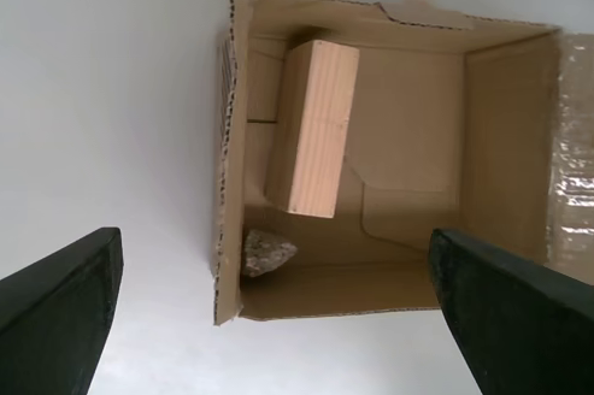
What's the real length of the wooden block seen at [321, 69], longest dimension (metres)? Answer in JSON. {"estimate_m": 0.124}
